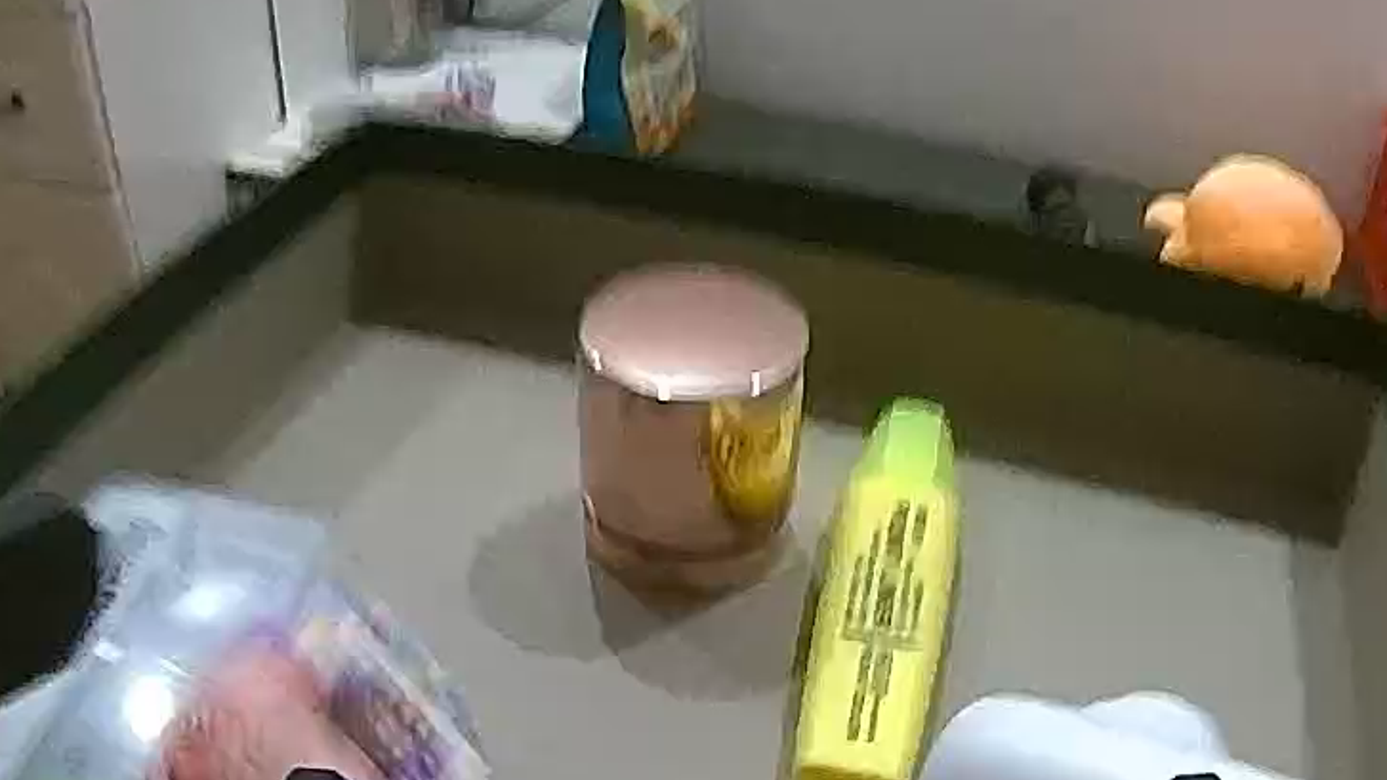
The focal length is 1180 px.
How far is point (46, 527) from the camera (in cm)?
9.2
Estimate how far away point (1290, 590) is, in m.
0.255
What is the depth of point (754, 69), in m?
1.225
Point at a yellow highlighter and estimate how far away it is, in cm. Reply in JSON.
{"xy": [882, 609], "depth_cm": 22.5}
